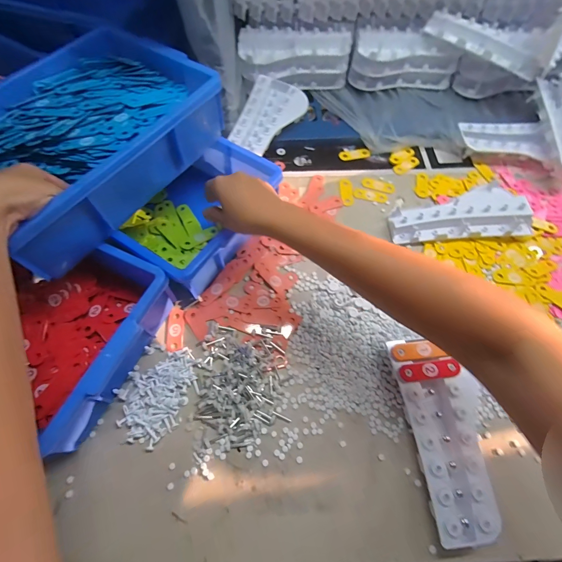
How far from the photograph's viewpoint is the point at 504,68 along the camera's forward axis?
62.0cm

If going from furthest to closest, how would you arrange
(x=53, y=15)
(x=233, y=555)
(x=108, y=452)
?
(x=53, y=15) → (x=108, y=452) → (x=233, y=555)

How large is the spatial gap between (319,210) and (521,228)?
0.344 metres

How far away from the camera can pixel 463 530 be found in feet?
1.087

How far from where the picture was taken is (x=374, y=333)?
46.7 cm

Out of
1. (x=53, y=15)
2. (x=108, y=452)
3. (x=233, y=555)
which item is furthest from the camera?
(x=53, y=15)

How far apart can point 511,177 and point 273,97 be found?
1.693 ft

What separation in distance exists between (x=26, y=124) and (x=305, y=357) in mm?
504

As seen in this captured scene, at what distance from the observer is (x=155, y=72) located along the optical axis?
1.542 ft

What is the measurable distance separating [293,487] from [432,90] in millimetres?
838

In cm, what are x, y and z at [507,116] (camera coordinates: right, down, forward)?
(49.3, -35.8, 67.9)

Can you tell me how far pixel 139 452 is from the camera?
0.384 m

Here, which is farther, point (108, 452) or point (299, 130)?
point (299, 130)

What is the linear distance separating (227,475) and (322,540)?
130mm

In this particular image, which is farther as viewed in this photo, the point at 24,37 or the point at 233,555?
the point at 24,37

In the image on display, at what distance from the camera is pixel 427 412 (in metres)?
0.389

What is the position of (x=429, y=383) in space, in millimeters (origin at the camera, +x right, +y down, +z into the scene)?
(197, 137, 409)

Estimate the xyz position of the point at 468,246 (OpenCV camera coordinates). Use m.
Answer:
(0.326, -0.060, 0.539)

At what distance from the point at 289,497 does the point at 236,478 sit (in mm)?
68

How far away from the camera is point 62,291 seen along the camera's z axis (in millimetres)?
434

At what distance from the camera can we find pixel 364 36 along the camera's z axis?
2.110ft

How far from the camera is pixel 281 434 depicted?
400mm

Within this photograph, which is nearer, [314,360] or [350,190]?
[314,360]
